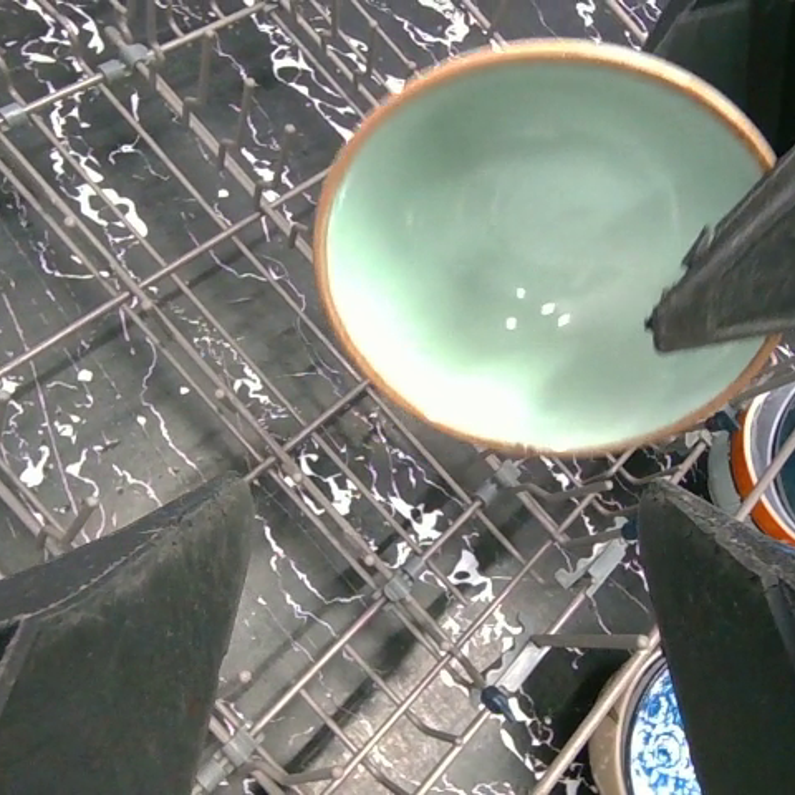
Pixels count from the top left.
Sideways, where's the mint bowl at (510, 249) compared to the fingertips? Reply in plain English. Compared with the fingertips, the mint bowl at (510, 249) sits off to the side by 18 mm right.
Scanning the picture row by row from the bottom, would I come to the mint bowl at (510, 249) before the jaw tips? No.
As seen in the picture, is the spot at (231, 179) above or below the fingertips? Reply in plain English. In the picture, the spot at (231, 179) is above the fingertips.
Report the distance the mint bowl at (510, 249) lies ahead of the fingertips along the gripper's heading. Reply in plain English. Projected onto the approach axis, the distance from the fingertips to the mint bowl at (510, 249) comes to 74 mm.
